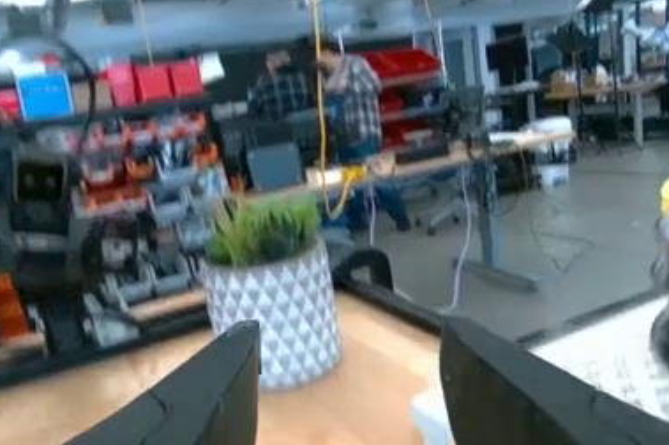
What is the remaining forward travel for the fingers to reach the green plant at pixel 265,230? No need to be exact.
I'd say 42 centimetres.
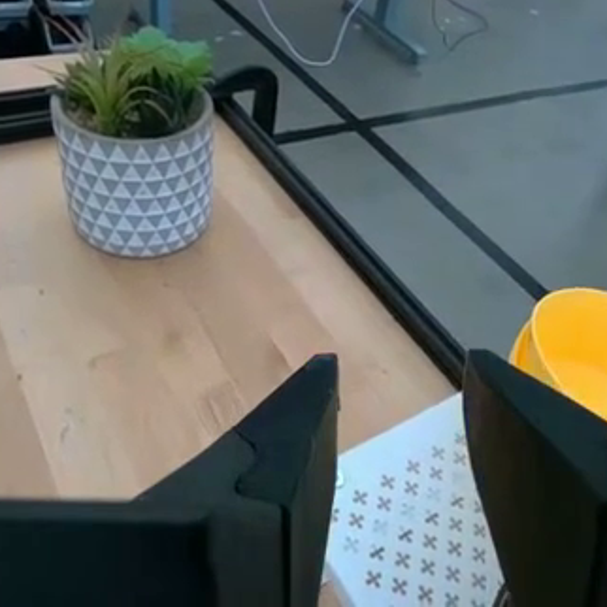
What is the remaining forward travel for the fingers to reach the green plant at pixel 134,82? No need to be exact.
I'd say 40 centimetres.
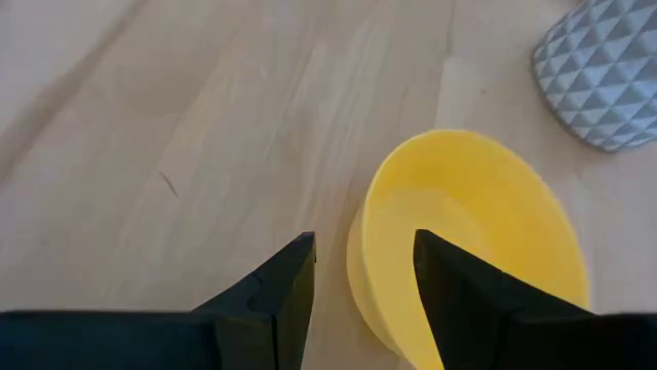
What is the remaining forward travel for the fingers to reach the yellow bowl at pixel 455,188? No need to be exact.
I'd say 9 centimetres.
